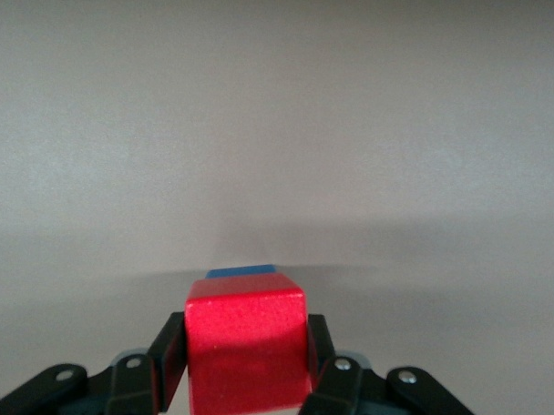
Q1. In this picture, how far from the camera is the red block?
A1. 0.146 metres.

